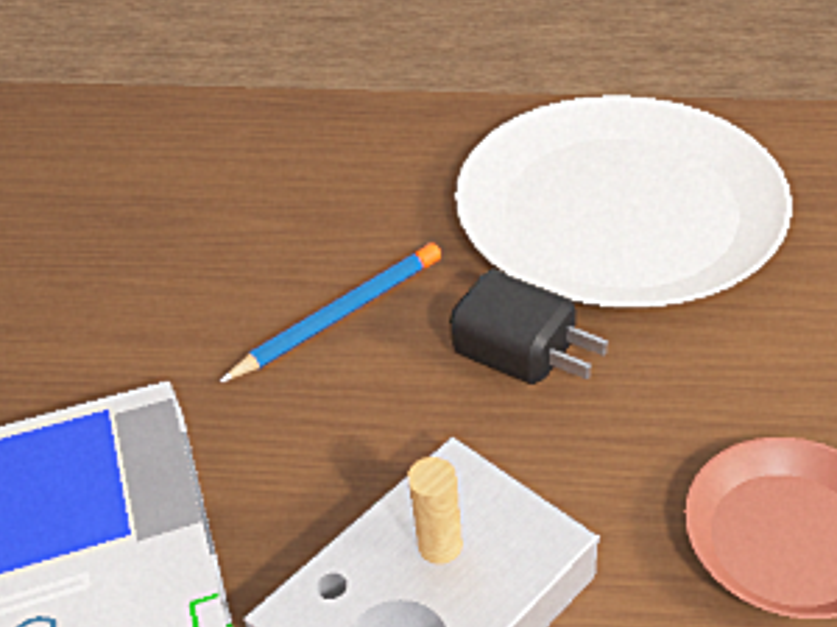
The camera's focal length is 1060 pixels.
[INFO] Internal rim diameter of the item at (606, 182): 0.129 m
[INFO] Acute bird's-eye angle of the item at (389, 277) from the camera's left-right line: 40°
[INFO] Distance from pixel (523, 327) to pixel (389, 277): 0.069 m
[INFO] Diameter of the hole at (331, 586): 0.009 m
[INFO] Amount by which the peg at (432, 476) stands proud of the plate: 0.033 m
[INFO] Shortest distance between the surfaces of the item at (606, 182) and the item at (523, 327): 0.006 m
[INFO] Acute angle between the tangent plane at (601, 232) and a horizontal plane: 0°
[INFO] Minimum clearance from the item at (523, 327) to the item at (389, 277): 0.033 m
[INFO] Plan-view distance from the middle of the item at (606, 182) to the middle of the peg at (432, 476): 0.186 m
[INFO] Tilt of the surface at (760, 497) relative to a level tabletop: 0°
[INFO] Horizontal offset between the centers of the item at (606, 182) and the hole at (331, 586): 0.210 m
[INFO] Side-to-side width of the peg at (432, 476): 0.013 m
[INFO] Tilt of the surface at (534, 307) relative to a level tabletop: 1°
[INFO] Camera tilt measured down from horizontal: 44°
